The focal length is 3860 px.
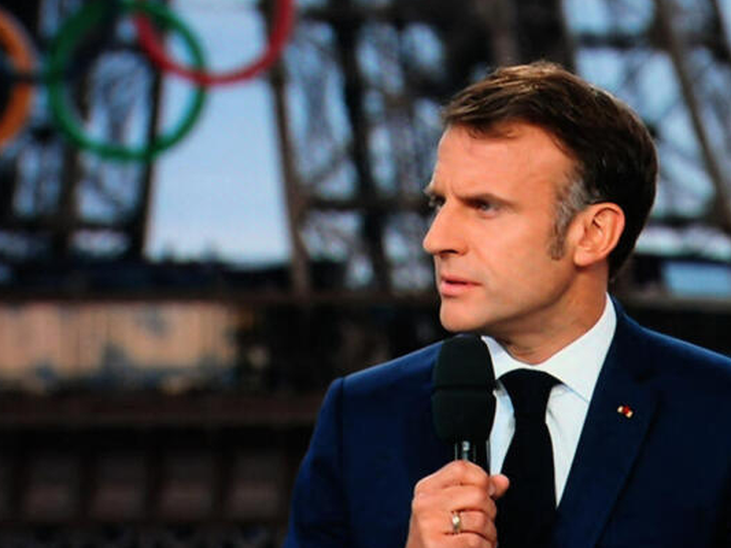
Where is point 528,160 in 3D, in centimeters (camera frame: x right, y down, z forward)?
(25, -17, 585)

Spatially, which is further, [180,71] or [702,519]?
[180,71]

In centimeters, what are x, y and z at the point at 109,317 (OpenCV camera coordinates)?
(-435, 73, 6562)

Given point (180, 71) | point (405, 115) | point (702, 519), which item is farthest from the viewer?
point (405, 115)

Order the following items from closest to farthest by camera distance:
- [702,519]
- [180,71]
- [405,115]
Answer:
[702,519], [180,71], [405,115]

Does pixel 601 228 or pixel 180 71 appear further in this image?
pixel 180 71

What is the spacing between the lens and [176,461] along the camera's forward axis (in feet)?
193

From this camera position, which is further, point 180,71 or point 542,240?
point 180,71

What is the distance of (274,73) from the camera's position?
192 ft

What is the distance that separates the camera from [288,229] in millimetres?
62079

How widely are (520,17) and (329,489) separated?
55976 mm

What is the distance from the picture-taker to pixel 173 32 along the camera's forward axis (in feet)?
146

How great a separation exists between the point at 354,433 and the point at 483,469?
81 centimetres

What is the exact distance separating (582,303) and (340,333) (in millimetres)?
55683

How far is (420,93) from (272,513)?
24.4ft

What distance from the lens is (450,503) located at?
519 cm

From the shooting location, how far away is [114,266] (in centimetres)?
7006

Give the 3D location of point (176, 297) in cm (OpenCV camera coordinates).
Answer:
(-305, 39, 6227)

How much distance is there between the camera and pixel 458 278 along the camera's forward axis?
5912 millimetres

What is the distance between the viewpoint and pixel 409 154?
6151 centimetres

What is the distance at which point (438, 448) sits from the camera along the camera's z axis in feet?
19.8

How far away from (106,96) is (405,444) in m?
69.5

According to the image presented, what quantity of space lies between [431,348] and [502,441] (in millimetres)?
308
